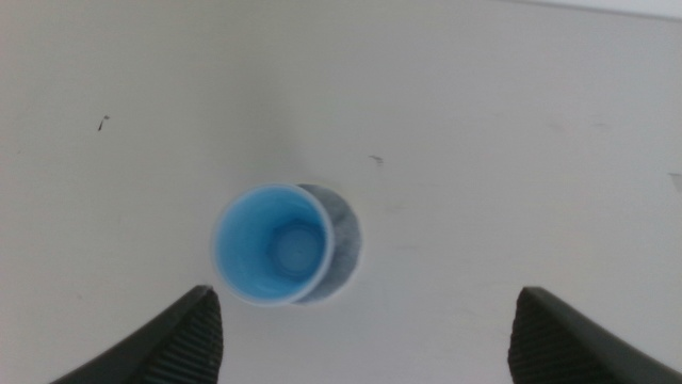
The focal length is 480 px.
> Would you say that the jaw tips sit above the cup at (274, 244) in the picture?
no
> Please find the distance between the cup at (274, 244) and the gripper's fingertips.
9.8 inches
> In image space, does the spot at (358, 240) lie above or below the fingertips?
above
